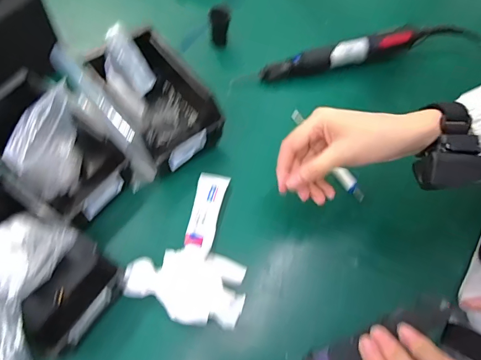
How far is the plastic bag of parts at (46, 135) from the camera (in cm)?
42.7
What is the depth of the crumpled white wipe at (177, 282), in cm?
41.3
